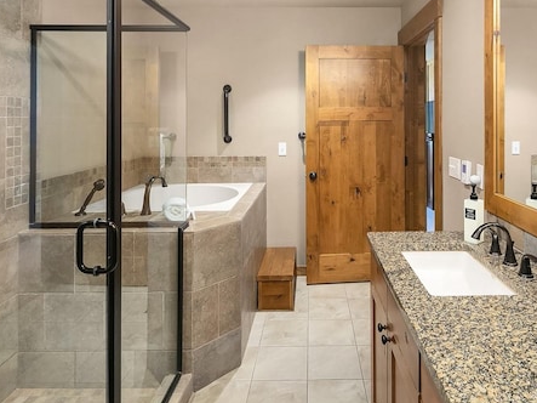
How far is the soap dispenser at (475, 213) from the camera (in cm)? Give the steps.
Edge pixels: (473, 174), (473, 244)
Physical size ≈ 31.6 cm
Size in pixels = 244 - 174 = 70 px
Focal length ≈ 420 px
Depth = focal length * physical size / size in pixels = 420 * 31.6 / 70 = 189.6 cm
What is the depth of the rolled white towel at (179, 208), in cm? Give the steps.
Edge pixels: (161, 210), (193, 210)
Physical size ≈ 17.7 cm
Size in pixels = 193 - 161 = 32 px
Depth = focal length * physical size / size in pixels = 420 * 17.7 / 32 = 232.3 cm
